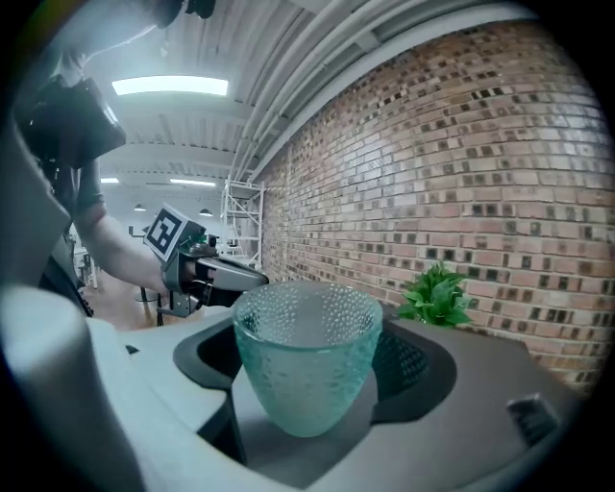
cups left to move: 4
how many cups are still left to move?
4 cups
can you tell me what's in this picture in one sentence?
a pale green textured glass cup sits in front of a brick wall, with a leafy plant behind it and someone's arm beside a black gripper with a square marker on the left.
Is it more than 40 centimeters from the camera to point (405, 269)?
yes
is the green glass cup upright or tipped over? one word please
upright
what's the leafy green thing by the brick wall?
it's a plant.
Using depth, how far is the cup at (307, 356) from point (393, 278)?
Around 76.0 centimeters.
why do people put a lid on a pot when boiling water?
it traps the heat so the water boils faster.
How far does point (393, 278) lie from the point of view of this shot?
It's roughly 65.6 centimeters from the lens.
